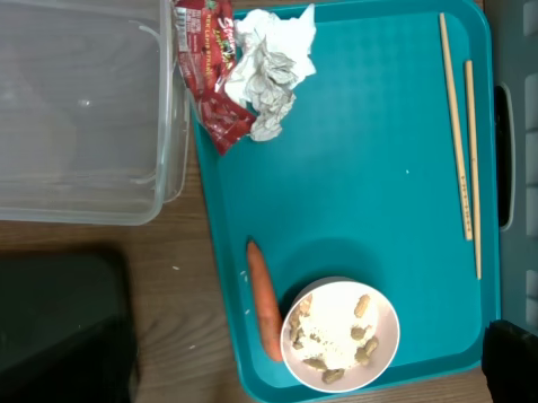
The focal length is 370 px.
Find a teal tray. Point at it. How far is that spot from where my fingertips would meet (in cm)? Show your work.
Where the fingertips would meet: pixel (306, 334), depth: about 9.5 cm
Teal tray: pixel (337, 192), depth: about 38.5 cm
Ahead = object depth - fingertip depth = 38.5 - 9.5 = 29.0 cm
Right of the fingertips: about 3.0 cm
Down from the fingertips: about -4.6 cm
Total distance = sqrt(ahead^2 + right^2 + down^2) = sqrt(29.0^2 + 3.0^2 + (-4.6)^2) = 29.5 cm
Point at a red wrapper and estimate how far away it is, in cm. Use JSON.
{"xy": [204, 16], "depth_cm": 31.1}
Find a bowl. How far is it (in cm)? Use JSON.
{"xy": [337, 287], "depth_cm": 38.9}
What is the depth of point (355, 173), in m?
0.383
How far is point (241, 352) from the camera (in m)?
0.390
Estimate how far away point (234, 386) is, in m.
0.409
